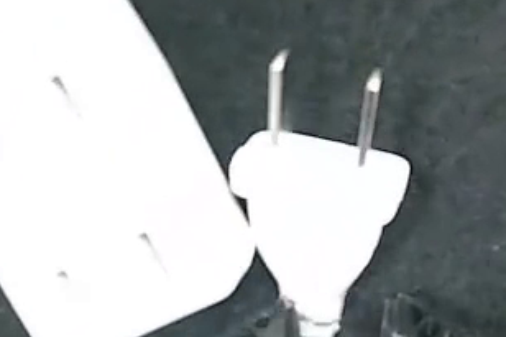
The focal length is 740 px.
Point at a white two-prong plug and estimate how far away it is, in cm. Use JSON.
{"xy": [322, 198], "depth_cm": 11.2}
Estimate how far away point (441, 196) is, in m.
0.117
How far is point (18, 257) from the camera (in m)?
0.098
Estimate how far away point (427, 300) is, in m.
0.123
